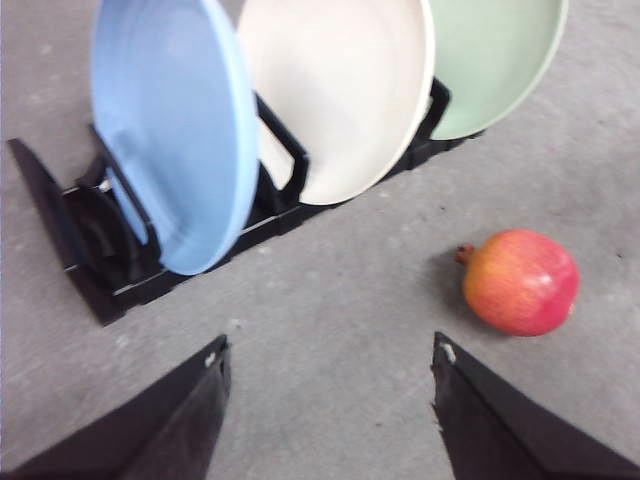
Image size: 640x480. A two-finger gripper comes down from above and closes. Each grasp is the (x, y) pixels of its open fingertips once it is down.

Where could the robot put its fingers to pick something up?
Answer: [[485, 236], [562, 333]]

